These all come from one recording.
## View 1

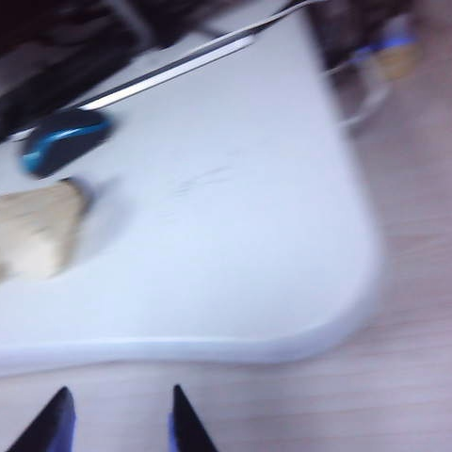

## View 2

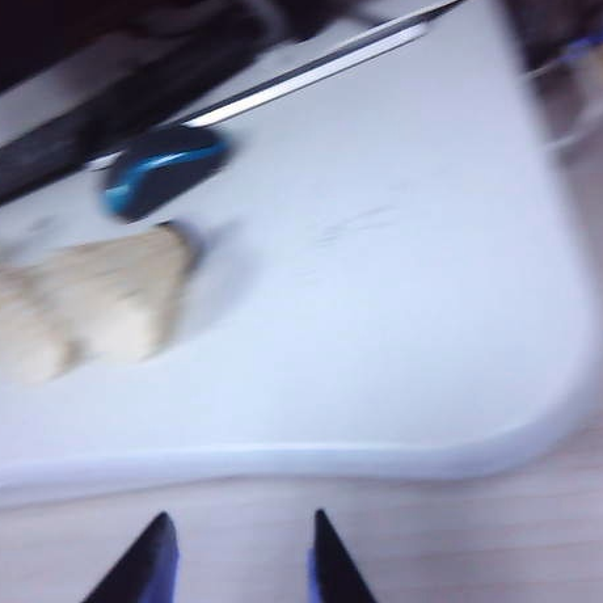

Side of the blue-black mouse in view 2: left.
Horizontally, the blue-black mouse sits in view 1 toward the left.
